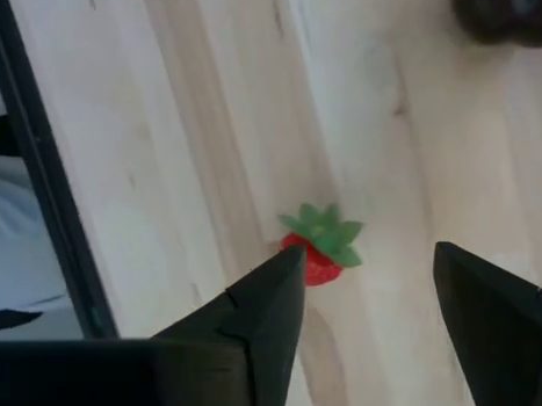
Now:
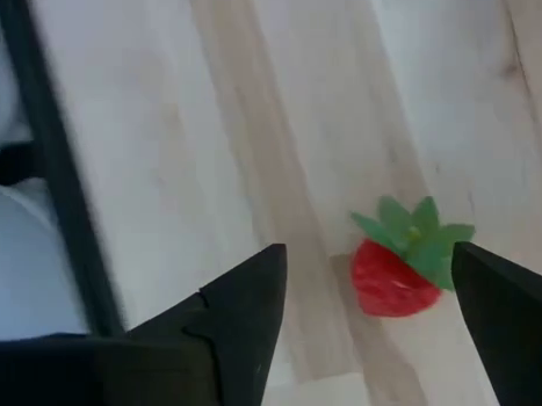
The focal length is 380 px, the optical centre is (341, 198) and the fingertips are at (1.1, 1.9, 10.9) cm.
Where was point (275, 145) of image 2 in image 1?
[226, 157]
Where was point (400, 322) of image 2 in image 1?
[314, 290]
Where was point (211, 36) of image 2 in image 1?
[177, 72]
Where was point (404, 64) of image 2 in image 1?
[325, 103]
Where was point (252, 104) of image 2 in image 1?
[208, 126]
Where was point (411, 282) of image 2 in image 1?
[320, 261]
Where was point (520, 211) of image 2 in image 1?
[400, 213]
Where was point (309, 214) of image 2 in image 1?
[251, 209]
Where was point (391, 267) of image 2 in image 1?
[308, 250]
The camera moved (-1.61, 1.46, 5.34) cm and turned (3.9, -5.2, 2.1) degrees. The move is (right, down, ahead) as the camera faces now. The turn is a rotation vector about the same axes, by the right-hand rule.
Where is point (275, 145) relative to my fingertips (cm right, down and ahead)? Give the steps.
In image 1: (226, 157)
Lens distortion: small
With the camera's turn undone = (226, 157) rotated by (-3.9, 5.2, -2.1) degrees = (262, 187)
Parallax in y = 187 - 145 = 42 px
Pixels from centre = 187 - 198 = -11 px
Depth = (focal length * move down - pixels from centre * move ahead) / parallax = (380 * 1.46 - (-11) * 5.34) / 42 = (554.8 - (-58.74)) / 42 = 613.54 / 42 = 14.6 cm
Right of the camera = (x - centre x) * depth / focal length = (275 - 341) * 14.6 / 380 = -2.5 cm
Down from the camera = (y - centre y) * depth / focal length = (145 - 198) * 14.6 / 380 = -2.0 cm
Offset = (right, down, depth) - fingertips = (-2.5, -2.0, 14.6) - (1.1, 1.9, 10.9) = (-3.6, -3.9, 3.7) cm
Would the fingertips close on that exact spot? no
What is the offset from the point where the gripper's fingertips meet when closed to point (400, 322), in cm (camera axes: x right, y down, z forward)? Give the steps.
In image 1: (314, 290)
Lens distortion: small
With the camera's turn undone = (314, 290) rotated by (-3.9, 5.2, -2.1) degrees = (352, 318)
Parallax in x = 352 - 400 = -48 px
Pixels from centre = 352 - 341 = 11 px
Depth = (focal length * move right - pixels from centre * move ahead) / parallax = (380 * (-1.61) - 11 * 5.34) / (-48) = (-611.8 - 58.74) / (-48) = -670.54 / (-48) = 14.0 cm
Right of the camera = (x - centre x) * depth / focal length = (400 - 341) * 14.0 / 380 = 2.2 cm
Down from the camera = (y - centre y) * depth / focal length = (322 - 198) * 14.0 / 380 = 4.6 cm
Offset = (right, down, depth) - fingertips = (2.2, 4.6, 14.0) - (1.1, 1.9, 10.9) = (1.1, 2.7, 3.1) cm
Would the fingertips close on that exact spot? no
